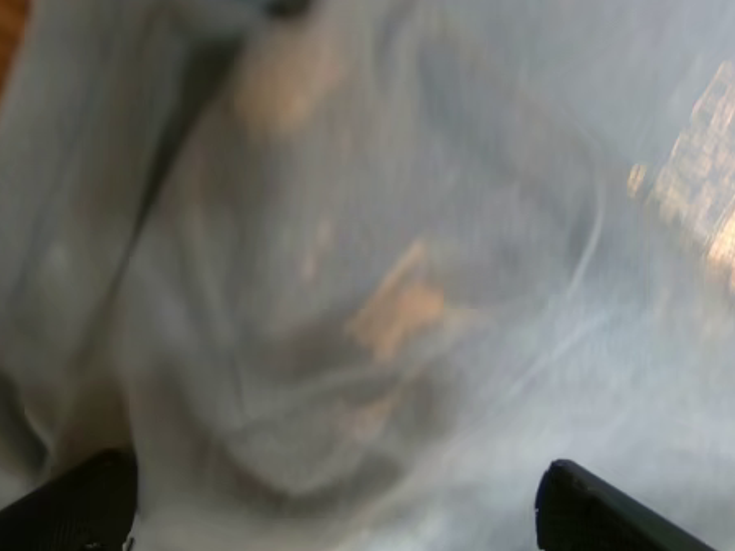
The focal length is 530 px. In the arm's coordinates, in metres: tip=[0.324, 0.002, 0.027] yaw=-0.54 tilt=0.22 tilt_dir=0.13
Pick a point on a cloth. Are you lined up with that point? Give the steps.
Cloth: pixel (395, 246)
Where the gripper would land: (311, 385)
Offset right in the image ≈ 0.019 m
Offset up in the image ≈ 0.034 m
Image right, in the arm's axes = (cos(yaw), sin(yaw)) = (cos(-0.54), sin(-0.54)) = (0.858, -0.514)
Image up, in the arm's axes = (-sin(yaw), cos(yaw)) = (0.514, 0.858)
Move = offset right * image right + offset up * image up = 0.019 * (0.858, -0.514) + 0.034 * (0.514, 0.858) = (0.034, 0.019) m
New position = tip + move = (0.324, 0.002) + (0.034, 0.019) = (0.358, 0.021) m
Length of the move = sqrt(0.034^2 + 0.019^2) = 0.039 m
Lined up (within 0.02 m)? 0.039 >= 0.02, so no
